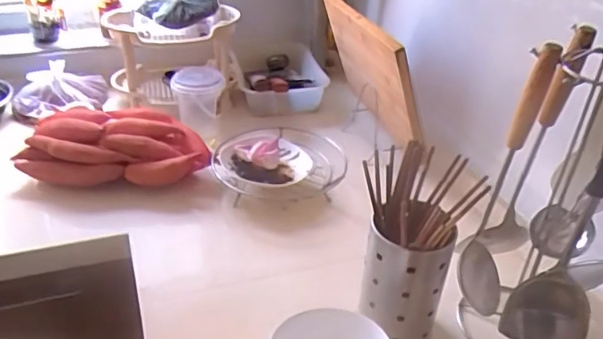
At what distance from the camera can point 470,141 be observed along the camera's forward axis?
1.13 m

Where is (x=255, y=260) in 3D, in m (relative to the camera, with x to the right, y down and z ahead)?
(-0.069, 0.136, 0.802)

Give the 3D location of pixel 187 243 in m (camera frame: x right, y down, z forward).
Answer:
(-0.178, 0.115, 0.832)

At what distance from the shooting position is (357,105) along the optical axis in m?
1.14

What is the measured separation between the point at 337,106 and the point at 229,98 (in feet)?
0.79

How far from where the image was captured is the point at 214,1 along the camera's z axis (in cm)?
110.5

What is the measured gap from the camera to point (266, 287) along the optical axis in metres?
0.77

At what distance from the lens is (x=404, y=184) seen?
65.2cm

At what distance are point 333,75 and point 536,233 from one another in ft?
2.76

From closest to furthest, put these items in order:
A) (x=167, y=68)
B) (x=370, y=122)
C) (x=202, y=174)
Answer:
(x=202, y=174) → (x=370, y=122) → (x=167, y=68)

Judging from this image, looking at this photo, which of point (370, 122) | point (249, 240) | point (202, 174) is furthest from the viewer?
point (370, 122)

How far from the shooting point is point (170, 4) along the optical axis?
1.06 metres

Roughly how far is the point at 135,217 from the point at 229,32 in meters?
0.46

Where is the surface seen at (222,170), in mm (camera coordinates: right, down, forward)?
(-138, 2, 937)

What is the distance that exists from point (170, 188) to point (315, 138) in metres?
0.28

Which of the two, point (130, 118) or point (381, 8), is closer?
point (130, 118)

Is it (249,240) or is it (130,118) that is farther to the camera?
(130,118)

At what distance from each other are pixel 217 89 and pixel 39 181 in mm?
357

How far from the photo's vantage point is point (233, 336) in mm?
692

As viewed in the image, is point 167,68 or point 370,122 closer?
point 370,122

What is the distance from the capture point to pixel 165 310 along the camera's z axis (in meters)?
0.73

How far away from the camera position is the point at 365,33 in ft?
2.99

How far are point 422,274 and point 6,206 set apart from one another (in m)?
0.69
